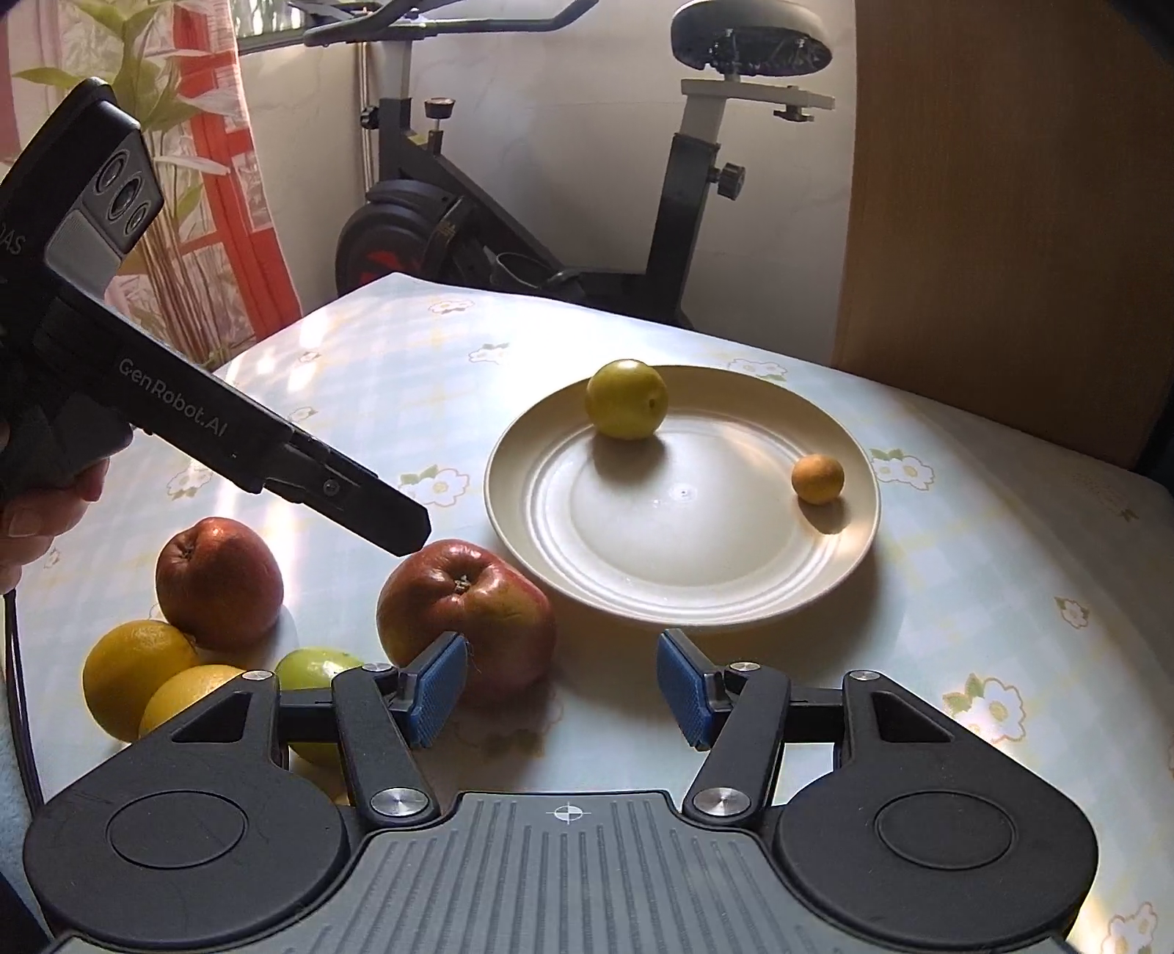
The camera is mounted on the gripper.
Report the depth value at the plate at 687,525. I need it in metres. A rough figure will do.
0.27 metres
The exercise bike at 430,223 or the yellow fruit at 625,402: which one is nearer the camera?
the yellow fruit
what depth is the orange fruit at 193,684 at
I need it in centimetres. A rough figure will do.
16 centimetres
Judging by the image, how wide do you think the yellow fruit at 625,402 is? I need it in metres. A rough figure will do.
0.05 metres
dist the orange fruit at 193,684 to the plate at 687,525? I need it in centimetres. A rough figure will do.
23 centimetres
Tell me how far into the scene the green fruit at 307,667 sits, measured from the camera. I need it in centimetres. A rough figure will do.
17 centimetres
